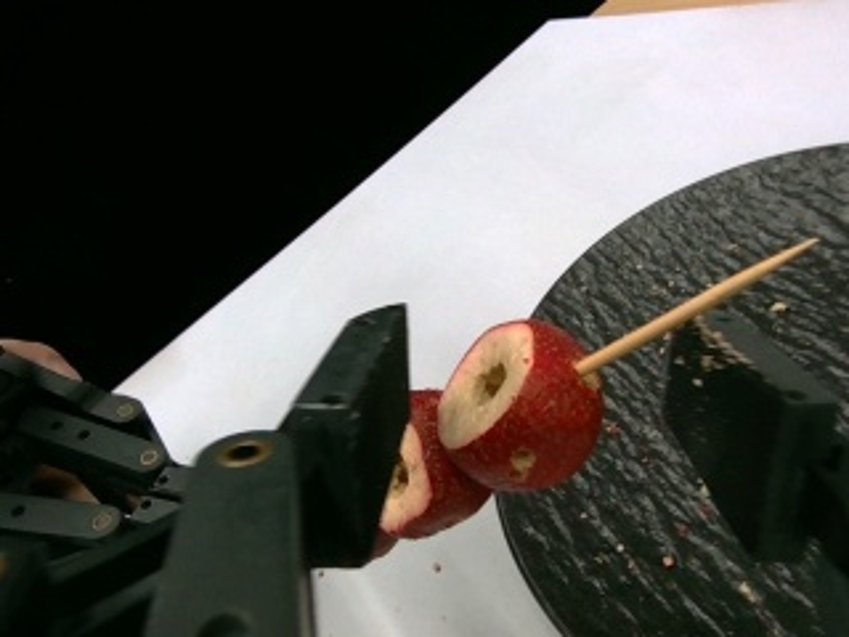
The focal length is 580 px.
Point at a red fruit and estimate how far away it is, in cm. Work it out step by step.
Location: (521, 404)
Edge pixels: (473, 477), (575, 341)
Apparent size = √((575 − 473)² + (477 − 341)²) = 170 px
Actual size ≈ 2.7 cm
Distance = focal length × actual size ÷ apparent size = 580 × 2.7 ÷ 170 = 9.2 cm
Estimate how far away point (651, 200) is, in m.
0.295
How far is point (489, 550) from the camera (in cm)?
20.7
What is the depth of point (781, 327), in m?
0.197
